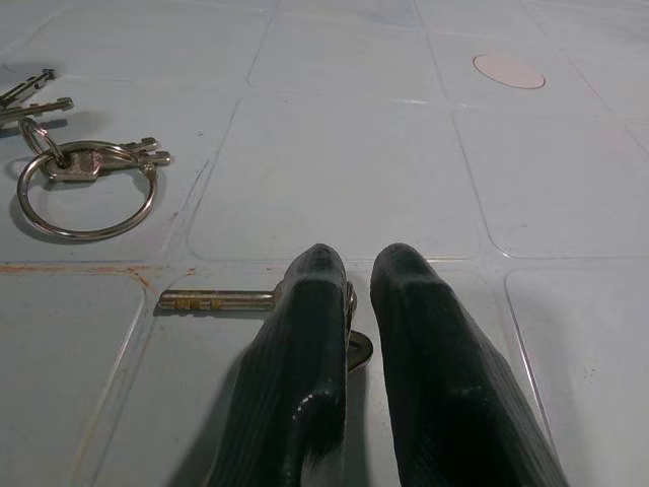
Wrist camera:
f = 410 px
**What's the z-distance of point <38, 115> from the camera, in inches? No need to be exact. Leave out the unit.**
6

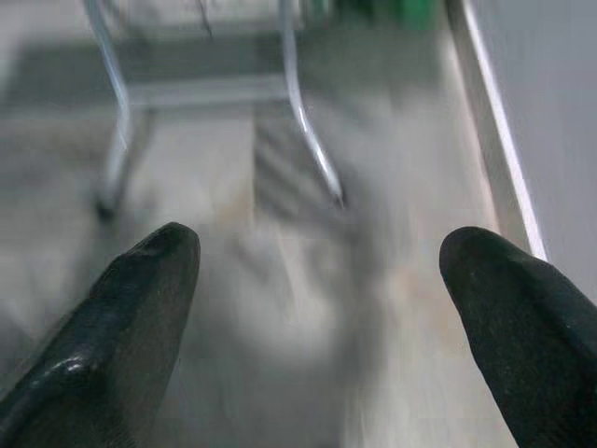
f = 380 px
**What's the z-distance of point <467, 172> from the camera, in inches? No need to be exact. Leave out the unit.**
32

